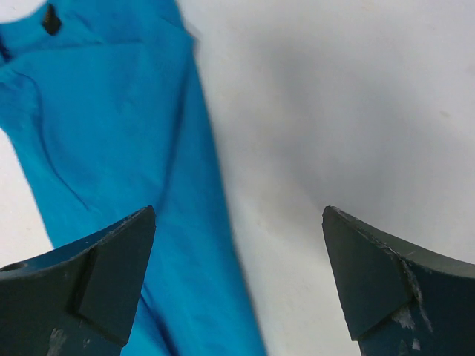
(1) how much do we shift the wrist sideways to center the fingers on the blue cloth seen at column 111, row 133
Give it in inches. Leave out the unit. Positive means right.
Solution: -3.9
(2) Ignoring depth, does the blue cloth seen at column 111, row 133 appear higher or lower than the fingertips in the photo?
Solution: higher
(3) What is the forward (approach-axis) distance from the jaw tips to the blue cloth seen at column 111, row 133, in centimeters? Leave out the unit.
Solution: 8.9
